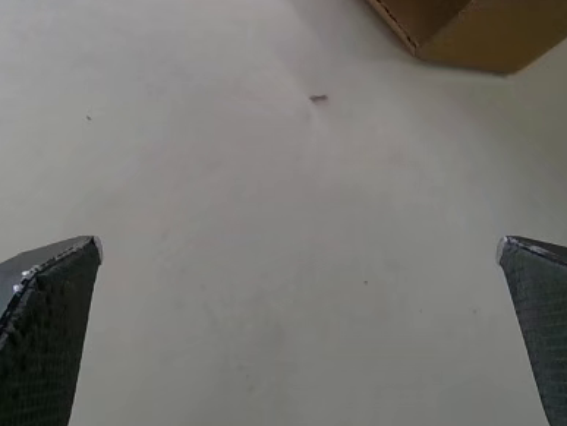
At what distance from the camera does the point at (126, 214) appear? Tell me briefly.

Roughly 0.124 m from the viewpoint.

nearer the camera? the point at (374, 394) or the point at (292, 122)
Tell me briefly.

Looks like the point at (374, 394).

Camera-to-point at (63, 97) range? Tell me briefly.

The point at (63, 97) sits about 0.131 m away.

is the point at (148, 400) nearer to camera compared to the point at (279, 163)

yes

